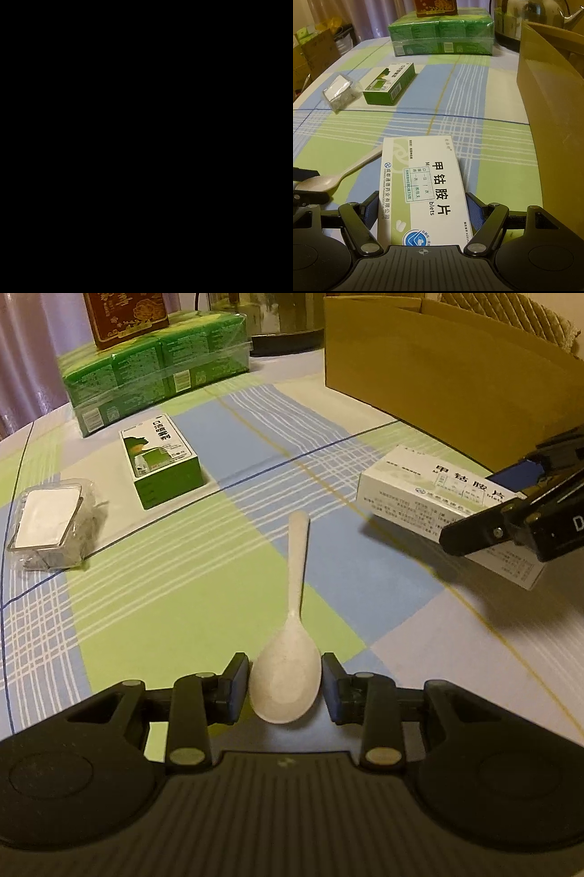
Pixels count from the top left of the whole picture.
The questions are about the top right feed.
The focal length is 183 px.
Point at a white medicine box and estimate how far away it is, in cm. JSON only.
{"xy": [423, 190], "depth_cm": 13.4}
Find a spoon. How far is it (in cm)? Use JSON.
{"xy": [338, 175], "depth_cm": 22.6}
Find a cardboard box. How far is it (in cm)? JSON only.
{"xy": [570, 119], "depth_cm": 11.0}
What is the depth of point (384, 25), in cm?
123.6
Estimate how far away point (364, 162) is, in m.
0.236
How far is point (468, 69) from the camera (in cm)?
35.3
